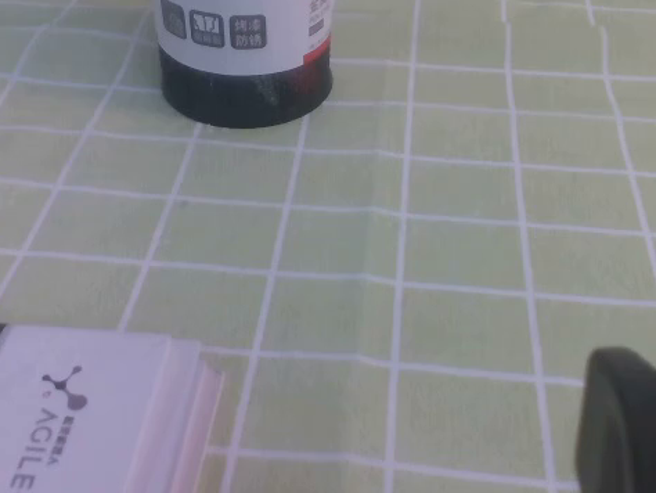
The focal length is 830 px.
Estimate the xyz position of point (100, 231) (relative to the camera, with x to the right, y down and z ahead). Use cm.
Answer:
(-8.8, -0.6, 32.6)

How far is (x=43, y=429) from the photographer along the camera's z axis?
0.790 feet

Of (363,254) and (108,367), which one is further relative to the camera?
(363,254)

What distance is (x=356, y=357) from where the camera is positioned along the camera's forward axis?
0.280 meters

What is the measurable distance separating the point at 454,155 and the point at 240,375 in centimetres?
15.0

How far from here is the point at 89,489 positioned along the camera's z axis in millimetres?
227

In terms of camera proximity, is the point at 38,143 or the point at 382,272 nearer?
the point at 382,272

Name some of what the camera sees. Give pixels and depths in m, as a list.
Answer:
- white booklet (49, 443): 0.238 m

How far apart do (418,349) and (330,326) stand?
32mm

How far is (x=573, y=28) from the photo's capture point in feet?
1.481

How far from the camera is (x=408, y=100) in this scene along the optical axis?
398 mm

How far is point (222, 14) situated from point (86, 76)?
9.9 centimetres

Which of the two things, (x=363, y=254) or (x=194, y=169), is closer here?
(x=363, y=254)

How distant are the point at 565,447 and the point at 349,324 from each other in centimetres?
8.2

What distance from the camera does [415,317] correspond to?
0.294m

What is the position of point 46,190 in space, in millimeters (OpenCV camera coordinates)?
(-115, -23, 344)

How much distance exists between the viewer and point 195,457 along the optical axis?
0.248 m

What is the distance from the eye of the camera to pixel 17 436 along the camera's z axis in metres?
0.239
